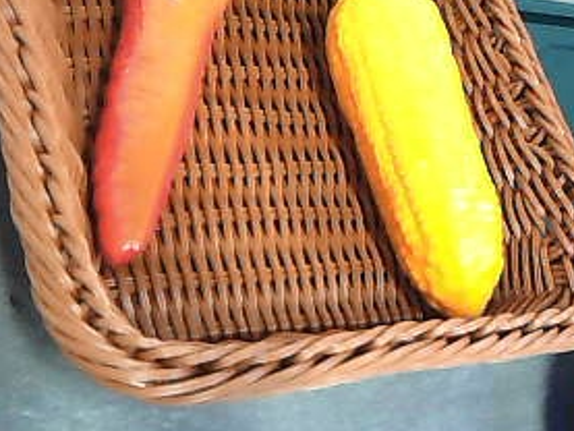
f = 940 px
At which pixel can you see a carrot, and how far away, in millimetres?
x=160, y=38, 332 millimetres
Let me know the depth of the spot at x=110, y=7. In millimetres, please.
roughly 374 millimetres
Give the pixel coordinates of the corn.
x=417, y=146
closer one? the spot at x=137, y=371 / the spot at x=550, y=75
the spot at x=137, y=371
